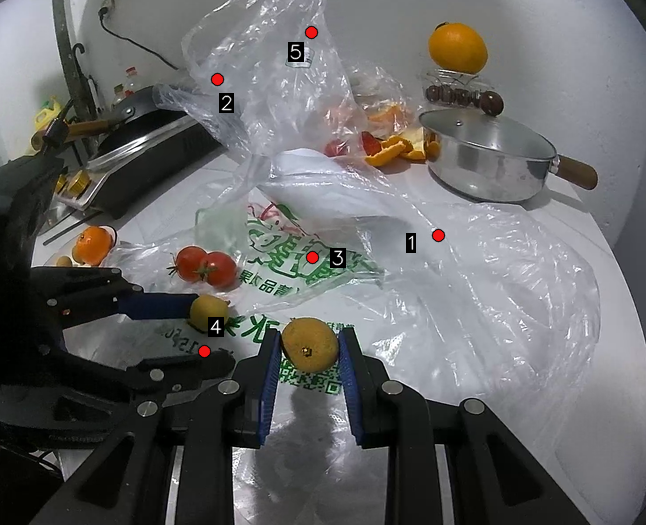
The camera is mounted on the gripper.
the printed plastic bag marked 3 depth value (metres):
0.206
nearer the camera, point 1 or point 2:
point 1
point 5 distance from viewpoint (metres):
0.241
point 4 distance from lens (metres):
0.156
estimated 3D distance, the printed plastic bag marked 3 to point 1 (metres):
0.099
